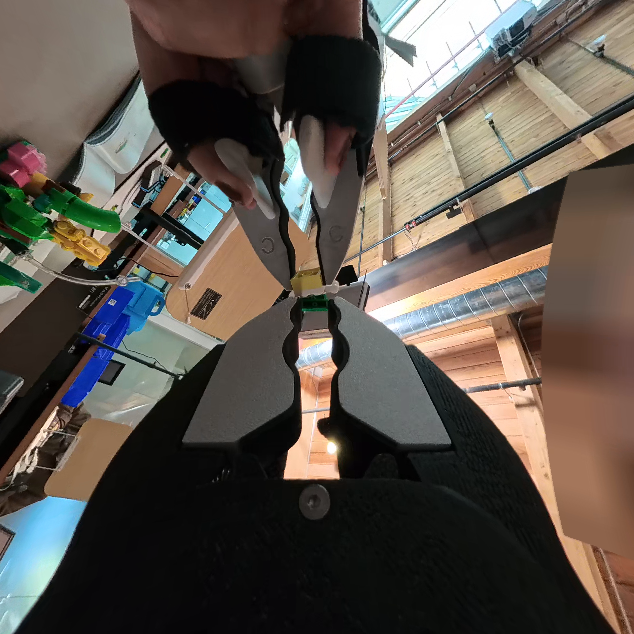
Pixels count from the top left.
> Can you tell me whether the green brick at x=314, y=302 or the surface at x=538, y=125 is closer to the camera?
The green brick at x=314, y=302, by the look of it.
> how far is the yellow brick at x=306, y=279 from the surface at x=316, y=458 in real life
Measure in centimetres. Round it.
Somewhere around 358cm.
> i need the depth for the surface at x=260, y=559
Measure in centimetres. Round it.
The camera is 4cm from the surface at x=260, y=559.
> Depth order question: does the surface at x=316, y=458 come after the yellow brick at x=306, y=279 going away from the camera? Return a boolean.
true
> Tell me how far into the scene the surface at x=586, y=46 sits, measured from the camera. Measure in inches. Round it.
Maybe 140in.
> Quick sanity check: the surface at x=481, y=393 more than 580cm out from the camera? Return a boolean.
false
